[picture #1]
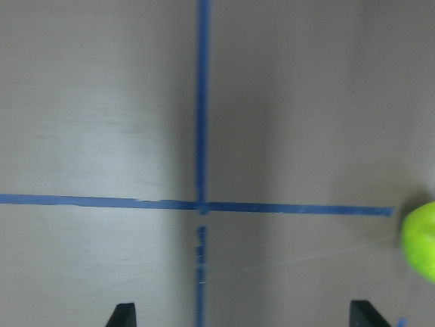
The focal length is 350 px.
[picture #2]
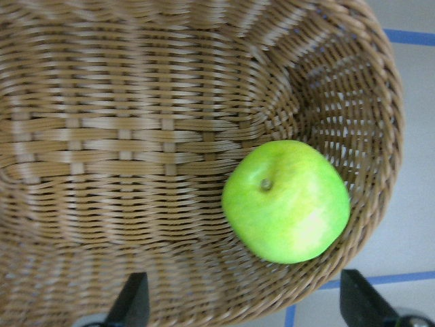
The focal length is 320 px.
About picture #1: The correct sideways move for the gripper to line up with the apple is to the right.
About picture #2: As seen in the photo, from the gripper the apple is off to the right.
